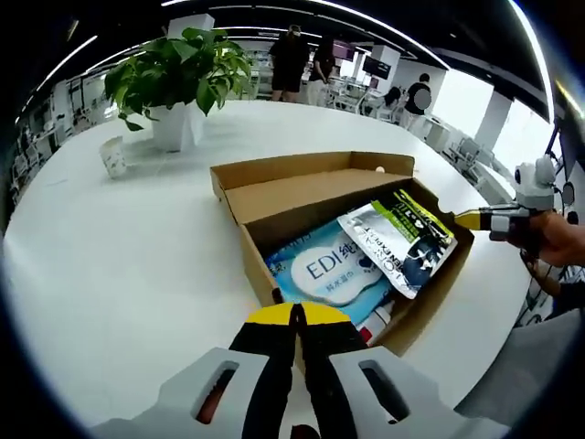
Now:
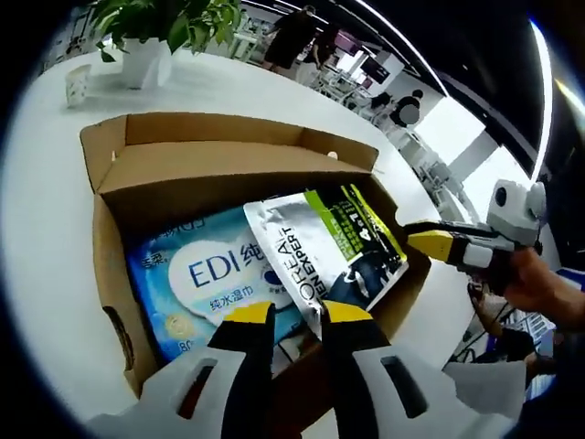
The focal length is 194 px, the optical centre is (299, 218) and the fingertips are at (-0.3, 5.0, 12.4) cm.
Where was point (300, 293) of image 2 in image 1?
[385, 267]
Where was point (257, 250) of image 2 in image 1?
[350, 247]
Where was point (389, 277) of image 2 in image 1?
[443, 251]
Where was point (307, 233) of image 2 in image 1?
[380, 230]
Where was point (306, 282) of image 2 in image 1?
[387, 259]
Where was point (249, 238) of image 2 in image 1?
[344, 239]
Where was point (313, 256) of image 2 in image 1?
[388, 243]
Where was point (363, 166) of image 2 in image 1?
[405, 173]
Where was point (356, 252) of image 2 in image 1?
[415, 237]
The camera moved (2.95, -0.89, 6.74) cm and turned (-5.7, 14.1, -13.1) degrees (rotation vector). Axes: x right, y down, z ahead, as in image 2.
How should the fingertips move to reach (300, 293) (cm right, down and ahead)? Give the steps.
In image 1: (385, 267)
Lens distortion: too large to triangulate
Estimated depth: about 12.5 cm
Right of the camera: about 0.1 cm
Down from the camera: about 5.1 cm
From the fingertips = (right, down, depth) - fingertips = (0.1, 5.1, 12.5) - (-0.3, 5.0, 12.4) = (0.4, 0.1, 0.1) cm
Would the fingertips close on that exact spot? yes
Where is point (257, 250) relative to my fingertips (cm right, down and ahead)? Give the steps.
In image 1: (350, 247)
Lens distortion: too large to triangulate
Estimated depth: about 14.3 cm
Right of the camera = (x - centre x) * depth / focal length = (257 - 299) * 14.3 / 194 = -3.1 cm
Down from the camera = (y - centre y) * depth / focal length = (250 - 218) * 14.3 / 194 = 2.4 cm
From the fingertips = (right, down, depth) - fingertips = (-3.1, 2.4, 14.3) - (-0.3, 5.0, 12.4) = (-2.8, -2.6, 1.9) cm
Would the fingertips close on that exact spot? no
